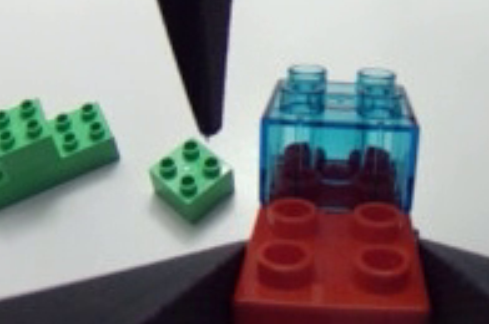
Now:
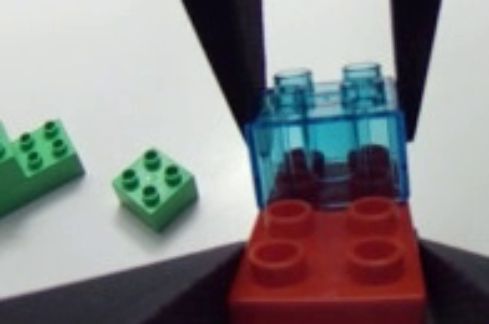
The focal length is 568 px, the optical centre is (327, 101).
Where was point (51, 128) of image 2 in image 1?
[89, 110]
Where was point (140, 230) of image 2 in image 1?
[174, 220]
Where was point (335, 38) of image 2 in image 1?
[376, 44]
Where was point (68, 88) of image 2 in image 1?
[105, 73]
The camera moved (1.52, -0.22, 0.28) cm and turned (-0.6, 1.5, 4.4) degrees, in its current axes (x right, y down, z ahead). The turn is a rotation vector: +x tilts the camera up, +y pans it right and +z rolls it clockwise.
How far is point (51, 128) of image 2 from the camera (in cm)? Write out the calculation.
In image 1: (89, 110)
Lens distortion: too large to triangulate
Estimated depth ≈ 29.3 cm
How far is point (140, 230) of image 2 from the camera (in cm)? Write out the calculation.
In image 1: (174, 220)
Lens distortion: too large to triangulate
Estimated depth ≈ 27.7 cm
